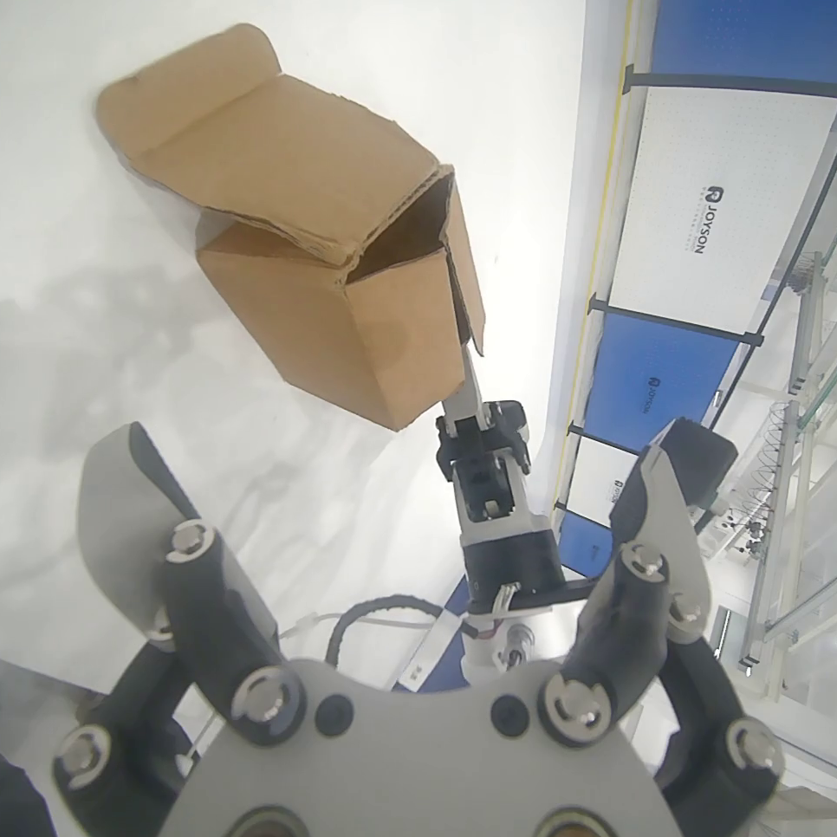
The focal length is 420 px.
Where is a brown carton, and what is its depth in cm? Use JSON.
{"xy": [342, 262], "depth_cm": 13.2}
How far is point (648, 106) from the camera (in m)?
2.297
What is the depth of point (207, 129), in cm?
14.4
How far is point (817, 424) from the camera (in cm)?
492.1
